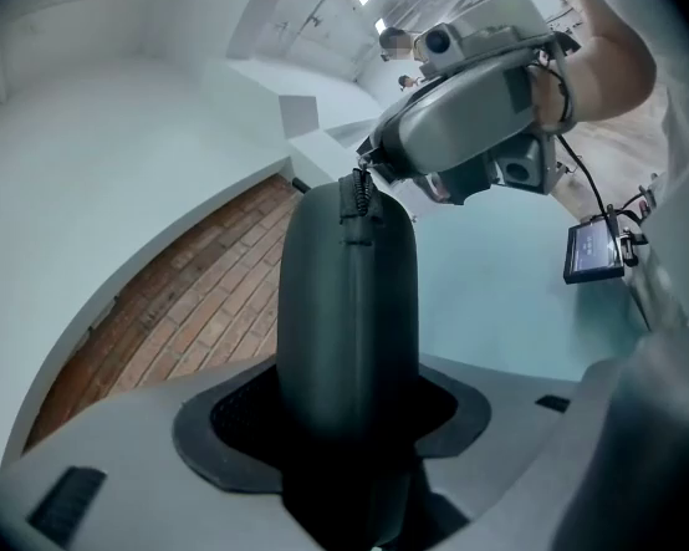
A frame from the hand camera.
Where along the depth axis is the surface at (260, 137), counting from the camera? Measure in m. In this image, the depth of the surface at (260, 137) is roughly 0.763m.
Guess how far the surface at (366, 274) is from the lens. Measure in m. Along the camera's viewing axis, the surface at (366, 274) is 0.068m out.
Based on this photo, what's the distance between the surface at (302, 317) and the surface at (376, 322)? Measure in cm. The distance from the surface at (302, 317) to the surface at (376, 322) is 2.8cm.
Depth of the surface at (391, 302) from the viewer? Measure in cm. The surface at (391, 302) lies at roughly 7.1cm from the camera.
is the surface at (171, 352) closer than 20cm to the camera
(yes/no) no
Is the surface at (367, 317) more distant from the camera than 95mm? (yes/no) no
